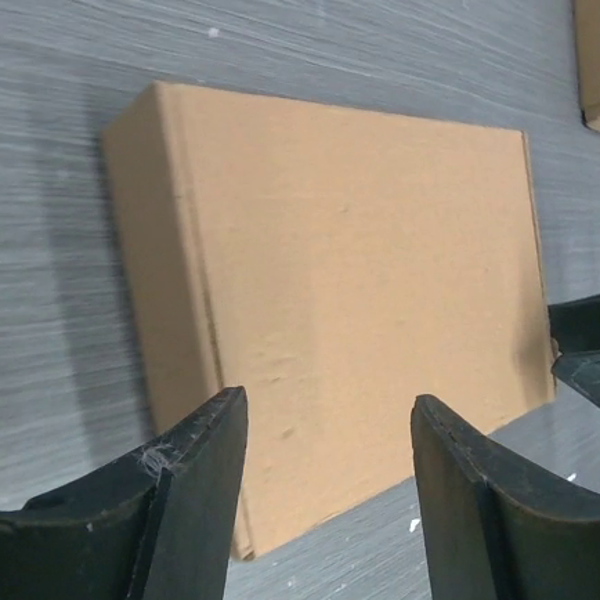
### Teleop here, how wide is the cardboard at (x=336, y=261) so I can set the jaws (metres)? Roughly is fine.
Approximately 0.18m.

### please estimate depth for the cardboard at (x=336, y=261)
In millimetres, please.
Approximately 241mm.

